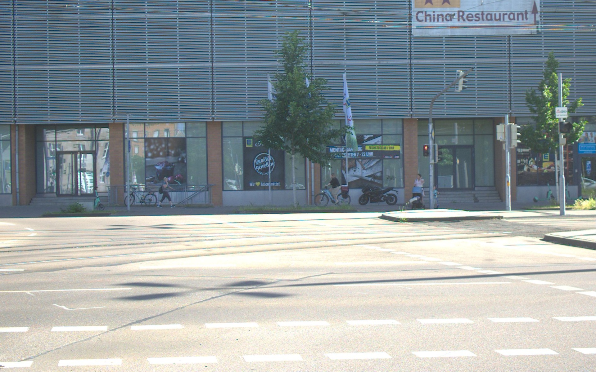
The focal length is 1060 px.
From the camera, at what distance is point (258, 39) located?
5765 centimetres

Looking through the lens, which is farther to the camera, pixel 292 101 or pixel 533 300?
pixel 292 101

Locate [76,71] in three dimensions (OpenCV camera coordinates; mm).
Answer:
(-11878, -5988, 57578)

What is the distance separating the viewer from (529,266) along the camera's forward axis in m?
16.1

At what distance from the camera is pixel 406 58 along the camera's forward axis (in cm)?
5743

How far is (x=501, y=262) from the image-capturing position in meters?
16.8

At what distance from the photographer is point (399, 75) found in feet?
188

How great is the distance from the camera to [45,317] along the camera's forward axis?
1067 centimetres

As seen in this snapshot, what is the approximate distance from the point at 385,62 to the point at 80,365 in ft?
165

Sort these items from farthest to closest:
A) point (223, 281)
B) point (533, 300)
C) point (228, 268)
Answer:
point (228, 268), point (223, 281), point (533, 300)

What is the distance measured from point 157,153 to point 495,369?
2009 inches

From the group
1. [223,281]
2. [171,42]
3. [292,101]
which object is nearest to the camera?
[223,281]

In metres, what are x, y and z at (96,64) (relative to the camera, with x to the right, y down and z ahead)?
(-10.81, -6.32, 57.60)

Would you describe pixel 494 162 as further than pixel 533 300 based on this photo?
Yes

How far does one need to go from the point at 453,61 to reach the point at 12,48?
23881mm

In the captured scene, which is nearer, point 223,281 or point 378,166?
point 223,281

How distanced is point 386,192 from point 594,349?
154ft

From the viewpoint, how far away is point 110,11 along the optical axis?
5761 centimetres

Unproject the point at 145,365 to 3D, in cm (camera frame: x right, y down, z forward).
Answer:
(-116, 141, 820)

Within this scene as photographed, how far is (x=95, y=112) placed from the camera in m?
57.8

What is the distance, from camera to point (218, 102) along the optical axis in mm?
57572

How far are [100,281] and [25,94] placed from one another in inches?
1807

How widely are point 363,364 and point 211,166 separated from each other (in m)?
50.3
